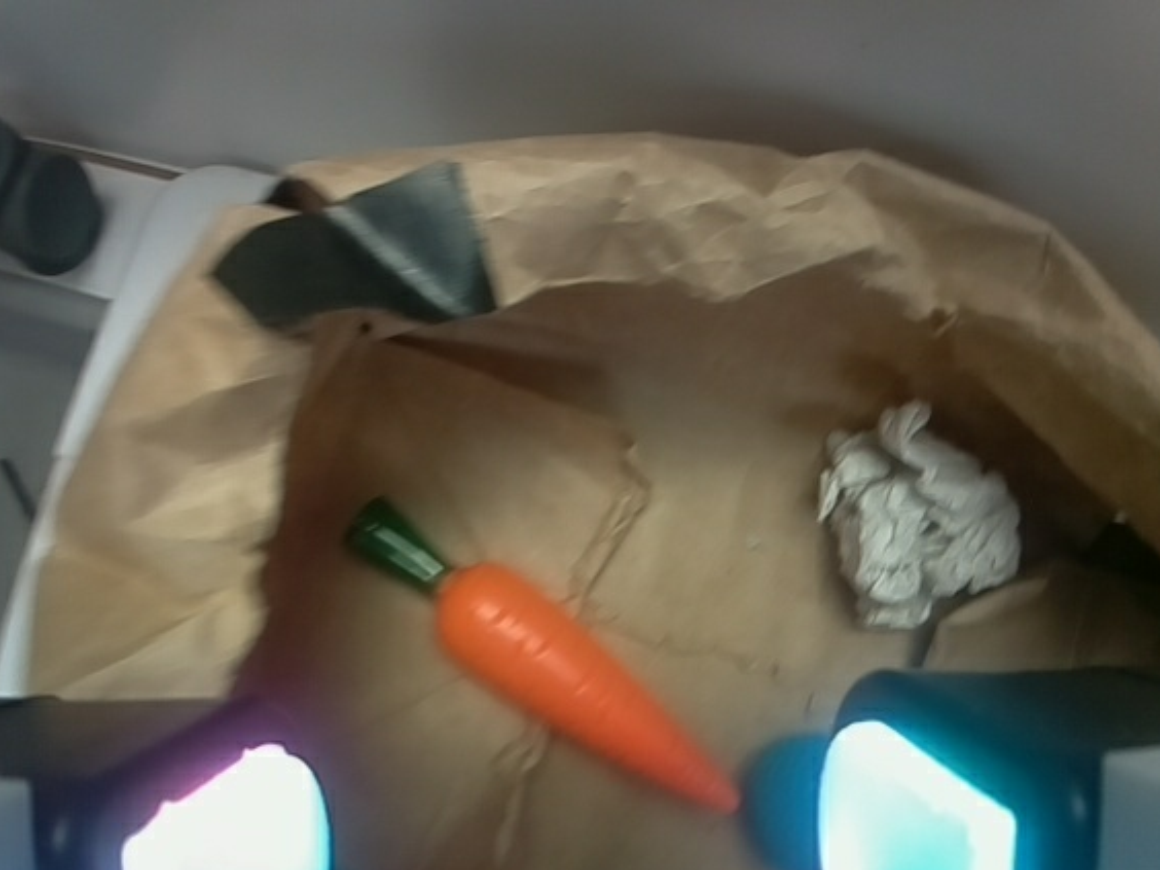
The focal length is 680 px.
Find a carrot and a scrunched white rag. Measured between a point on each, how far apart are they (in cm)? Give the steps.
Carrot: pixel (566, 667), depth ≈ 17.8 cm
Scrunched white rag: pixel (920, 517), depth ≈ 16.4 cm
Difference in the image plane ≈ 9.5 cm
Depth difference = 17.8 - 16.4 = 1.4 cm
Distance = √(difference in the image plane² + depth difference²) = √(9.5² + 1.4²) = 9.6 cm
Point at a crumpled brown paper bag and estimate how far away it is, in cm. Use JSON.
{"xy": [731, 229], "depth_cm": 10.4}
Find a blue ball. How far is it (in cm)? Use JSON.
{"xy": [782, 805], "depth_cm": 18.2}
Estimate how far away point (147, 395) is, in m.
0.098
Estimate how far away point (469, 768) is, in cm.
19.9
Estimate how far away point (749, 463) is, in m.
0.200
